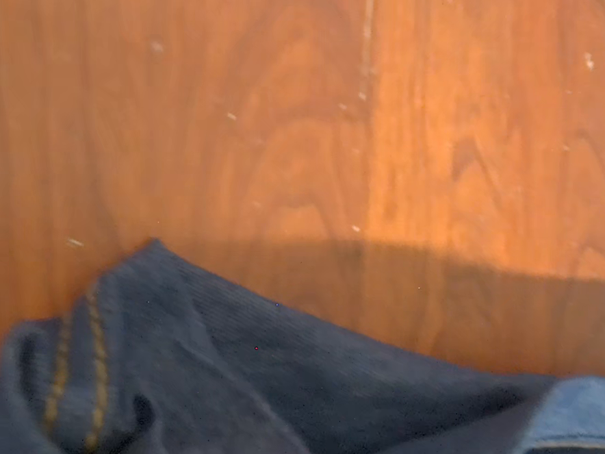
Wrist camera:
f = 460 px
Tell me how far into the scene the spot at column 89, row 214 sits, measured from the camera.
4.0 inches
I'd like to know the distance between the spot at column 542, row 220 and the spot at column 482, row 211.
1.3 inches
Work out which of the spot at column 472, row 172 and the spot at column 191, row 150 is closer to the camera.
the spot at column 191, row 150
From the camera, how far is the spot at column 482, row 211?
6.7 inches
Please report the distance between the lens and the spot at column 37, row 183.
3.8 inches
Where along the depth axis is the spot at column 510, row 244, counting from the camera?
7.0 inches
